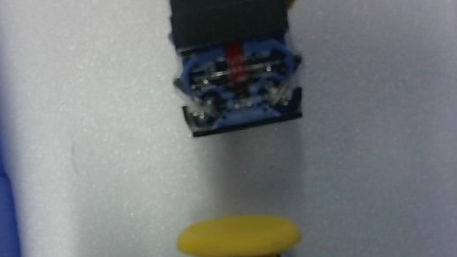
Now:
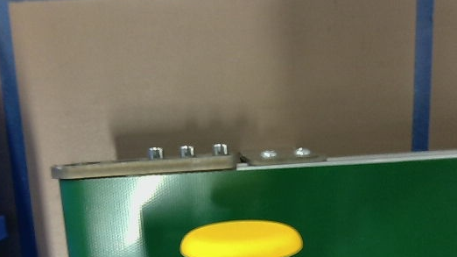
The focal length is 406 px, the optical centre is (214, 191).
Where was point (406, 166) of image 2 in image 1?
out of view
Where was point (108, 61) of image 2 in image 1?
out of view
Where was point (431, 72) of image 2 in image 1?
out of view
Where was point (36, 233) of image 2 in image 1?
out of view
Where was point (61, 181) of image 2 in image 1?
out of view
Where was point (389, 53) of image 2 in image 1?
out of view
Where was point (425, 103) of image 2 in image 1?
out of view
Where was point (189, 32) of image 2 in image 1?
out of view
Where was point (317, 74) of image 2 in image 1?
out of view
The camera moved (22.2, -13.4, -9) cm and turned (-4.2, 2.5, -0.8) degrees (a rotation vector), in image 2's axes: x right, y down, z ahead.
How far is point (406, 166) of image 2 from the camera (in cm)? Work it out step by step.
Same point in image 1: out of view, so can't triangulate
Depth by eye ≈ 17.4 cm
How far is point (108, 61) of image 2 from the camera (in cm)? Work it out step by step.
Same point in image 1: out of view, so can't triangulate
Depth by eye ≈ 23.5 cm
